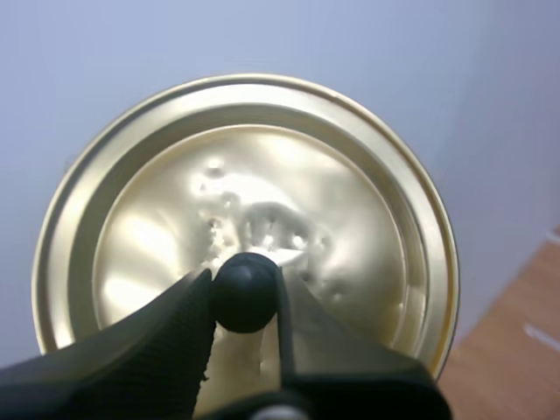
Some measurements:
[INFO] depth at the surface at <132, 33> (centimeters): 24.9
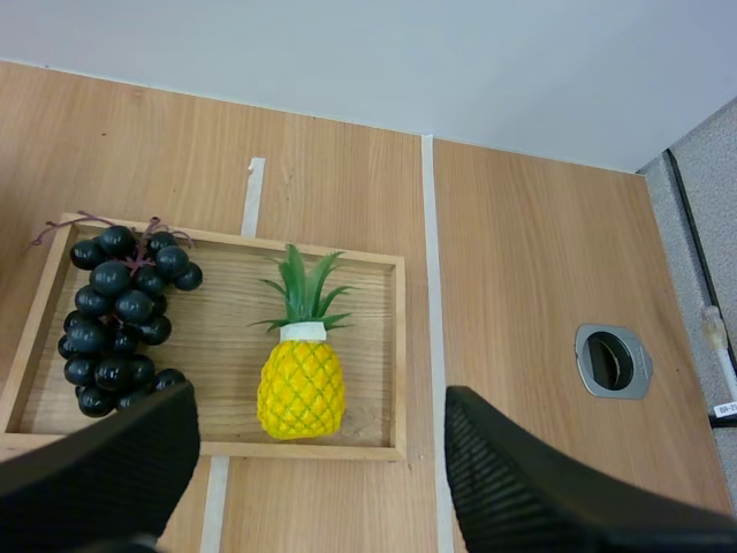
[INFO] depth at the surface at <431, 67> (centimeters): 38.5
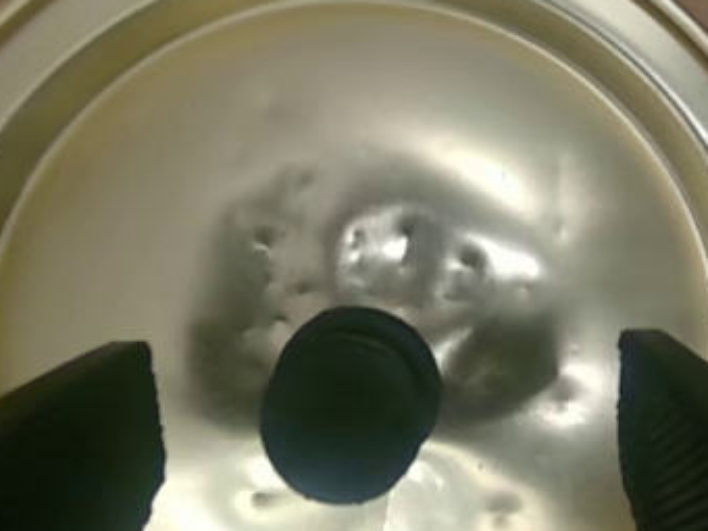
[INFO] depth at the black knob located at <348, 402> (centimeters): 12.1
